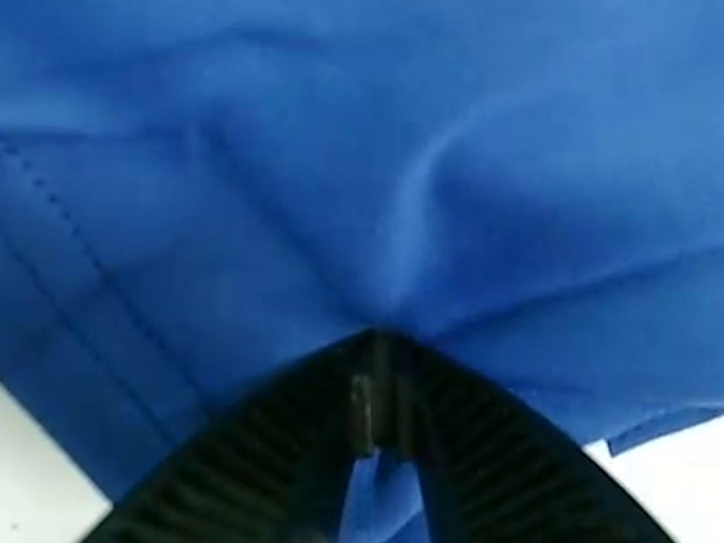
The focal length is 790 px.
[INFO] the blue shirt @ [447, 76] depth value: 12 cm
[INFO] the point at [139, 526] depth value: 9 cm
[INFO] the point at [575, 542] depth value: 8 cm
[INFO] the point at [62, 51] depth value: 11 cm
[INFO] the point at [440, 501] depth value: 10 cm
